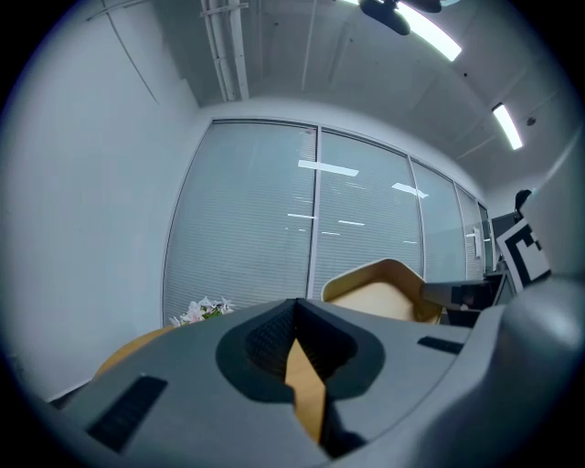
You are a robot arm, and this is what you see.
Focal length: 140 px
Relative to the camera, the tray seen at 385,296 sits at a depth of 17.8 centimetres.
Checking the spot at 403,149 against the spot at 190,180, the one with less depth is the spot at 190,180.
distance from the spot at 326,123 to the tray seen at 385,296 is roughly 147.7 centimetres
